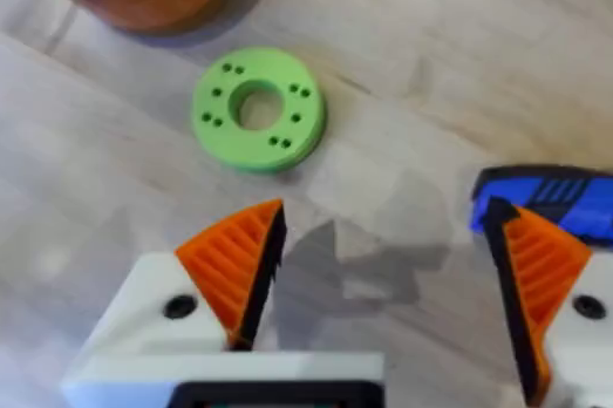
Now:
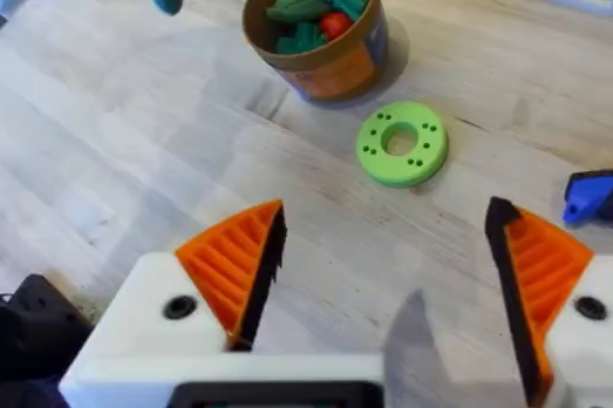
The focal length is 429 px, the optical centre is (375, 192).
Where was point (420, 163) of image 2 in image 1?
[287, 143]
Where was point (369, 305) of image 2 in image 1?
hidden
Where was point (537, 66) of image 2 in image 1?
[443, 12]
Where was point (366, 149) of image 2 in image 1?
[206, 118]
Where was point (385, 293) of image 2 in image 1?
hidden
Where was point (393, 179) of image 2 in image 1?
[249, 165]
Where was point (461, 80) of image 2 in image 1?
[344, 20]
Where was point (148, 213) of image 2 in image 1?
out of view
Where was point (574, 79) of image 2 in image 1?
[487, 35]
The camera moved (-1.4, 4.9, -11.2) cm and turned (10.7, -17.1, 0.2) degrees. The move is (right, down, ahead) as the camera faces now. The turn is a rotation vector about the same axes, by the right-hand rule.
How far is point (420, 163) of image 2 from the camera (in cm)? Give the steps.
In image 1: (287, 143)
Lens distortion: small
With the camera's turn undone = (287, 143) rotated by (-10.7, 17.1, -0.2) degrees = (417, 224)
Parallax in y = 224 - 163 = 61 px
Pixels from centre = 224 - 192 = 32 px
Depth = (focal length * move down - pixels from centre * move ahead) / parallax = (429 * 4.9 - 32 * (-11.2)) / 61 = (2102.1 - (-358.4)) / 61 = 2460.5 / 61 = 40.3 cm
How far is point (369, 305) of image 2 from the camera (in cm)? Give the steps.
In image 1: hidden, so can't triangulate
Estimated depth ≈ 38.5 cm
